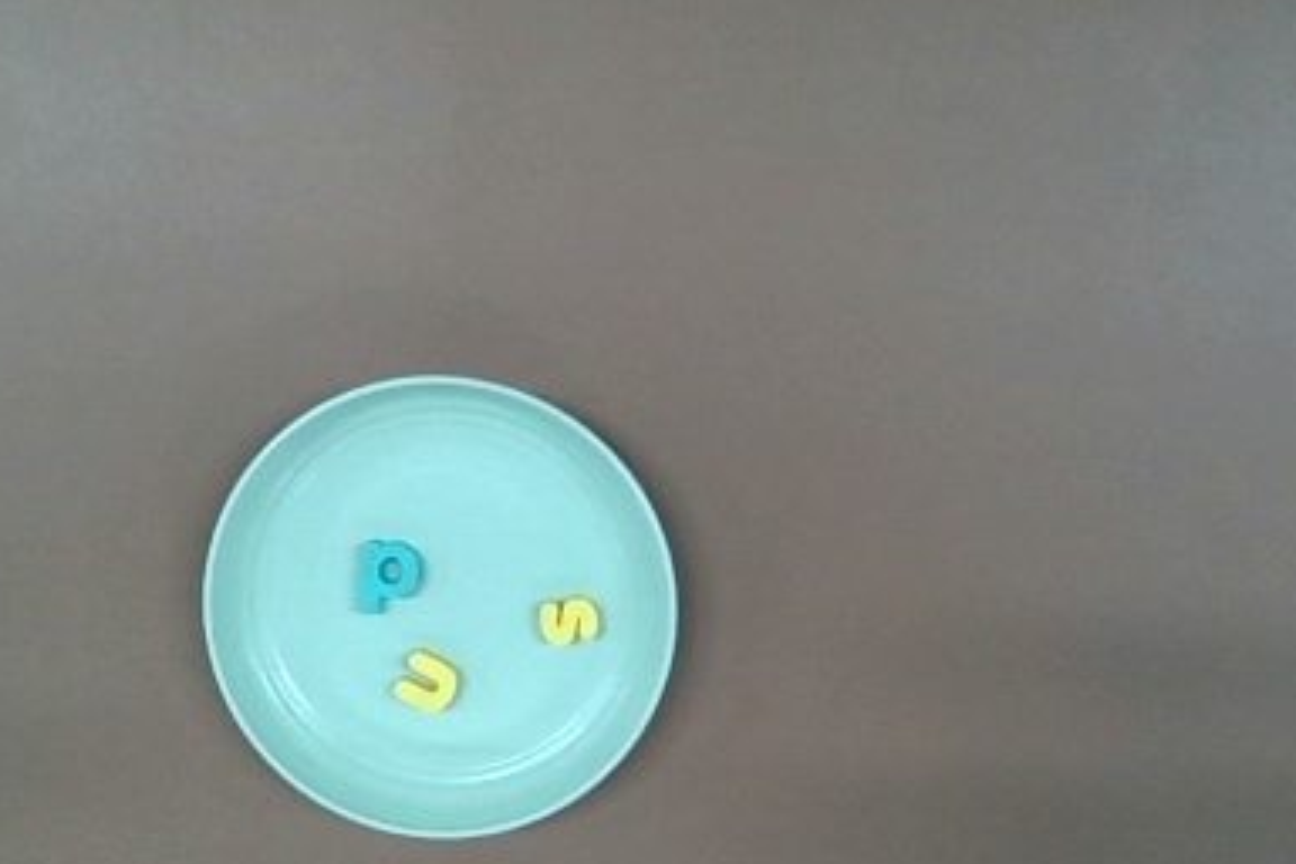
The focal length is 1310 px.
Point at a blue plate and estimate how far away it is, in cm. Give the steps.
Position in the image: (440, 575)
Opposite edges: (204, 607), (676, 607)
Span in the image = 676 - 204 = 472 px
True span ≈ 19.8 cm
Distance = focal length * true span / span in the image = 1310 * 19.8 / 472 = 55.0 cm
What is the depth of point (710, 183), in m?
0.540
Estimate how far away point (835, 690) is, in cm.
57.0
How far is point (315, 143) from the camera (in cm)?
54.4
